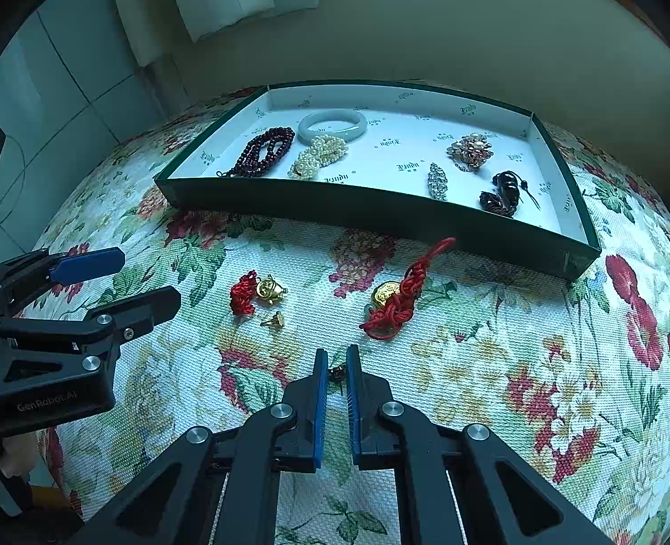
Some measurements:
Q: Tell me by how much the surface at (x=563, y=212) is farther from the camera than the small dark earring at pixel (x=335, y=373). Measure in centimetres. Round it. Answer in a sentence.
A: Taking the small dark earring at pixel (x=335, y=373) as the reference, the surface at (x=563, y=212) is farther away by 3 cm.
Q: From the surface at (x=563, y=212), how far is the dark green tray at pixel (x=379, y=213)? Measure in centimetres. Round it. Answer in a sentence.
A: Taking depth into account, the surface at (x=563, y=212) and the dark green tray at pixel (x=379, y=213) are 15 cm apart.
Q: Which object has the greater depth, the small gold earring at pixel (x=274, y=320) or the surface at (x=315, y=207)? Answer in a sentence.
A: Of the two, the small gold earring at pixel (x=274, y=320) and the surface at (x=315, y=207), the farther is the surface at (x=315, y=207).
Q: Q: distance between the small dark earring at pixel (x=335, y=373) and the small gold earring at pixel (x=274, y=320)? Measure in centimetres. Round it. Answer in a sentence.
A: The estimated distance from the small gold earring at pixel (x=274, y=320) to the small dark earring at pixel (x=335, y=373) is 4 cm.
